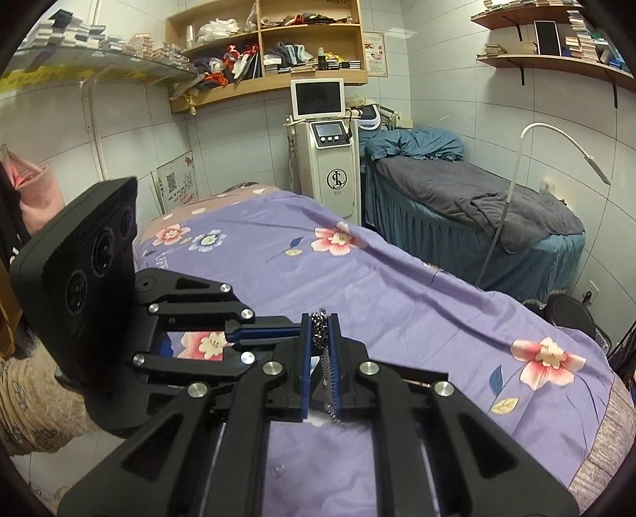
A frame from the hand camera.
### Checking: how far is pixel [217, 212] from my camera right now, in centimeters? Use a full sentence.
From the viewpoint of this photo, pixel [217, 212] is 97.5 cm away.

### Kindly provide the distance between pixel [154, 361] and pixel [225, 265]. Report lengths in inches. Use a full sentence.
The estimated distance from pixel [225, 265] to pixel [154, 361] is 23.4 in.

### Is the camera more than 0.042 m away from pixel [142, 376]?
Yes

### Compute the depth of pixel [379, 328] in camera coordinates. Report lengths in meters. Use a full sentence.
Pixel [379, 328] lies at roughly 0.436 m from the camera.

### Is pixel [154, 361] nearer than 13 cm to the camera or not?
Yes

